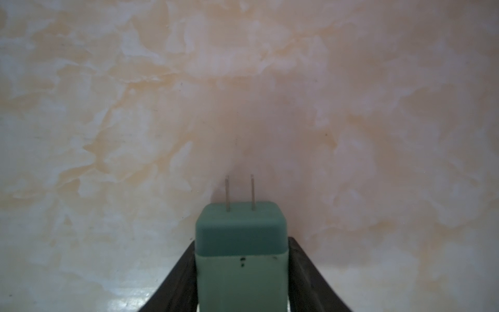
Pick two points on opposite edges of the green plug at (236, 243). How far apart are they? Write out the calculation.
Real size ≈ 3.9 cm
Endpoints: (195, 243), (287, 243)
Size in pixels = 287 - 195 = 92 px
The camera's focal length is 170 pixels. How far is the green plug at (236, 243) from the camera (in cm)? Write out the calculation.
Depth = focal length * real size / size in pixels = 170 * 3.9 / 92 = 7.2 cm
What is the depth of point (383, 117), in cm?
10.2
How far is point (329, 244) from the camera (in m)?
0.101
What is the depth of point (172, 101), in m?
0.102
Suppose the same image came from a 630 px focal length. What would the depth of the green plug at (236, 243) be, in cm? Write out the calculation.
Depth = focal length * real size / size in pixels = 630 * 3.9 / 92 = 26.7 cm
